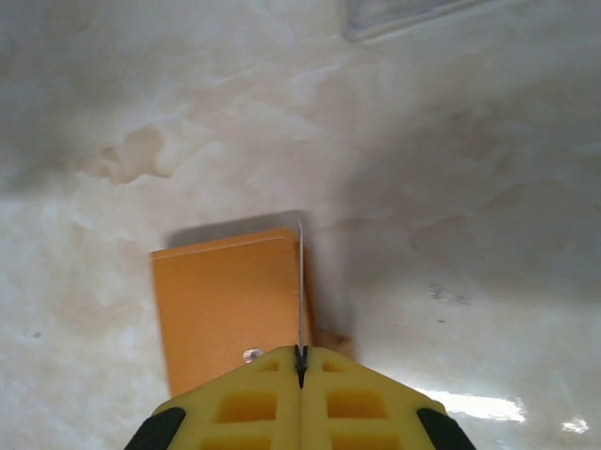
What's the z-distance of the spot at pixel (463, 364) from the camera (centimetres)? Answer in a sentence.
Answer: Looking through the camera, the spot at pixel (463, 364) is about 14.3 cm away.
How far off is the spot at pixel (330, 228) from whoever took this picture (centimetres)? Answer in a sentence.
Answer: The spot at pixel (330, 228) is at a depth of 15.8 cm.
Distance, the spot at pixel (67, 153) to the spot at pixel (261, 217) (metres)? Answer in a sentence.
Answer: A straight line from the spot at pixel (67, 153) to the spot at pixel (261, 217) would be 0.124 m long.
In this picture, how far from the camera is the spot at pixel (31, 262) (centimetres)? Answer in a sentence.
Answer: The z-distance from the camera to the spot at pixel (31, 262) is 21.8 cm.
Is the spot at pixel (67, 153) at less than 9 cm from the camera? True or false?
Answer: false
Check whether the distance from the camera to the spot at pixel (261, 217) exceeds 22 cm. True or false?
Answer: false
